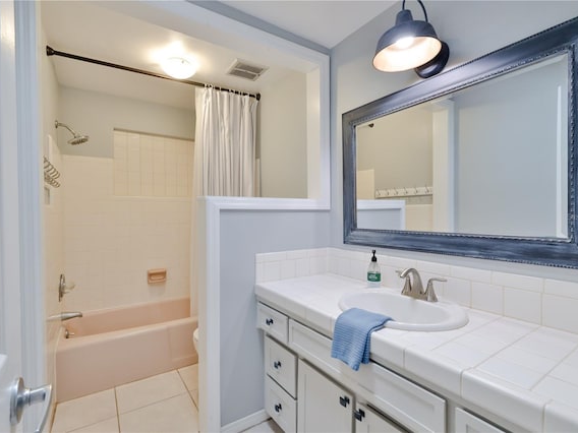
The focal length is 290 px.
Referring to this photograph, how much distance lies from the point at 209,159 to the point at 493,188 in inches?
83.0

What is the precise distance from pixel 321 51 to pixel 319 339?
183cm

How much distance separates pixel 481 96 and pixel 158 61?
219 centimetres

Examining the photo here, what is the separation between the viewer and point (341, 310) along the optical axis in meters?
1.27

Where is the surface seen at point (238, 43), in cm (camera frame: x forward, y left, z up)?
(171, 30, 103)

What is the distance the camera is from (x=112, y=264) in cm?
284

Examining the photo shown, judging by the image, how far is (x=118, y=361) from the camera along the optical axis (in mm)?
2195

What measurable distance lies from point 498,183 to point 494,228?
7.4 inches

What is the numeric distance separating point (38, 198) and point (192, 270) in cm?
168

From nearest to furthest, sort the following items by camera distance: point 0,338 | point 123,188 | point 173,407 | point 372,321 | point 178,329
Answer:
point 0,338 → point 372,321 → point 173,407 → point 178,329 → point 123,188

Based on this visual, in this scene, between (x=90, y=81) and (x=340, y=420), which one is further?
(x=90, y=81)

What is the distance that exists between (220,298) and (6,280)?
1182 millimetres

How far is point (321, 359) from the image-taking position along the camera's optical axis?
130 cm

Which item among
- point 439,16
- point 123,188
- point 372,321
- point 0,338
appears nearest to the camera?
point 0,338

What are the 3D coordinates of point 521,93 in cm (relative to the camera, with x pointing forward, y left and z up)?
(119, -92, 49)

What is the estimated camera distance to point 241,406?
1.72 meters

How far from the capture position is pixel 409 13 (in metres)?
1.26

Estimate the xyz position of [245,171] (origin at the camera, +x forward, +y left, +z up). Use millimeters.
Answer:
(2765, 418, 433)

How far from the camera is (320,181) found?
2030mm

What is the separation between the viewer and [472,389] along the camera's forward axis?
2.57ft

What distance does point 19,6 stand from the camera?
0.96 metres

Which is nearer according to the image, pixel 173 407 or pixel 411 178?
pixel 411 178

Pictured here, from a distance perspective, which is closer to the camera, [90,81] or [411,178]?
[411,178]
